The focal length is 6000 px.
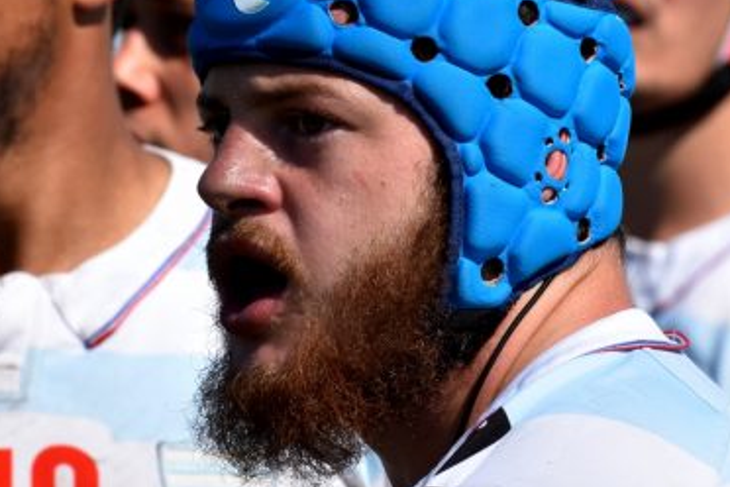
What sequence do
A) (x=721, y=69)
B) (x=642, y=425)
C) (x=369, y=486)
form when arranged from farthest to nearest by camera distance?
(x=721, y=69) > (x=369, y=486) > (x=642, y=425)

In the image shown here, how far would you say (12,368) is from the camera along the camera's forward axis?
366 inches

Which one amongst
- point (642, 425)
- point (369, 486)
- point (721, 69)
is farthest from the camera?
point (721, 69)

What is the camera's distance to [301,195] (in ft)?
22.3

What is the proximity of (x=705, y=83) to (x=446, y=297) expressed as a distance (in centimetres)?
543

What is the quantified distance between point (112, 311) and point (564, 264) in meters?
2.64

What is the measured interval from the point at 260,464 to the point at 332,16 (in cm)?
53

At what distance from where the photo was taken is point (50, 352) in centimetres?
934

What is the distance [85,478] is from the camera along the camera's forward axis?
912 cm

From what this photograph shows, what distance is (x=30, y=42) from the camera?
383 inches

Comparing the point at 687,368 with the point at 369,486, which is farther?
the point at 369,486

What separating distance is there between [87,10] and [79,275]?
0.58m

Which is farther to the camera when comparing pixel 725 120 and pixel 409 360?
pixel 725 120

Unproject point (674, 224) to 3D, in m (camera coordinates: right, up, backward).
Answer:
(0.62, 0.04, -12.04)

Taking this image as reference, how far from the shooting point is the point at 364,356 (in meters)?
6.72

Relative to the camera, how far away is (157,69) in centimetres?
1208

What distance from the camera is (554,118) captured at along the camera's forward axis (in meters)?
6.92

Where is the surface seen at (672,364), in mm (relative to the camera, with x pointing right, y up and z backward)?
(336, -132, -6574)

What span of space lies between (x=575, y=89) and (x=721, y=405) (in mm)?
573

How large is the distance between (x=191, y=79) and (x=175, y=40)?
0.08 metres

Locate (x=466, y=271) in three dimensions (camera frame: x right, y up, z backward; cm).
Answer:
(11, -3, -675)

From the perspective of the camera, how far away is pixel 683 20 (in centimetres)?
1213
